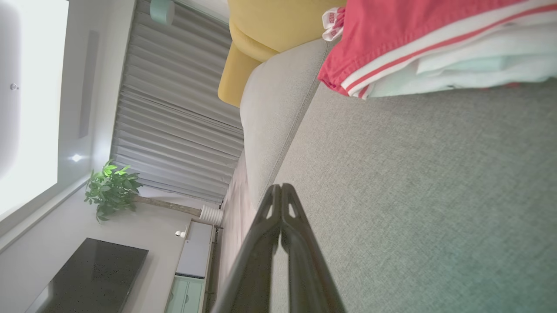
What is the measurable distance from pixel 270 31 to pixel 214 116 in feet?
9.10

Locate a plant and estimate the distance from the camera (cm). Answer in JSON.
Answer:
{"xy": [111, 189], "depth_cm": 283.8}

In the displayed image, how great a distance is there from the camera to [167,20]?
2505mm

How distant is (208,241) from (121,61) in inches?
110.62

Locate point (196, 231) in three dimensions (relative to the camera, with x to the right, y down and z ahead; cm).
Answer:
(-111.9, 78.5, 290.4)

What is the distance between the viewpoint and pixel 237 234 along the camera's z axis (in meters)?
2.24

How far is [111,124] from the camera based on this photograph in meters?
3.28

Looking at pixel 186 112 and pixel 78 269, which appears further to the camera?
pixel 186 112

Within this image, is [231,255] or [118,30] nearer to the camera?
[231,255]

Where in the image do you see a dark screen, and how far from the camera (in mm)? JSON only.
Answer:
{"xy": [91, 274], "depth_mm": 2157}

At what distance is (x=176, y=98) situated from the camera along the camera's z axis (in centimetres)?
331.5

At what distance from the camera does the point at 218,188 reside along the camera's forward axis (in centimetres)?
407.1

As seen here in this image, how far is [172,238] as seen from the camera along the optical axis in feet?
9.98

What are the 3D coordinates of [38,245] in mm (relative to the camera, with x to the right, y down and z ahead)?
(-2664, 792, 2239)

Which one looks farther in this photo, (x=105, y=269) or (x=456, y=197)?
(x=105, y=269)

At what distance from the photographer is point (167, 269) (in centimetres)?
261.4

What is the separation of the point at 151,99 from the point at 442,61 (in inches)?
154.24

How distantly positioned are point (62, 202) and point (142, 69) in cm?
217.2

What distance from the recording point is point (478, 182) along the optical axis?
0.11m
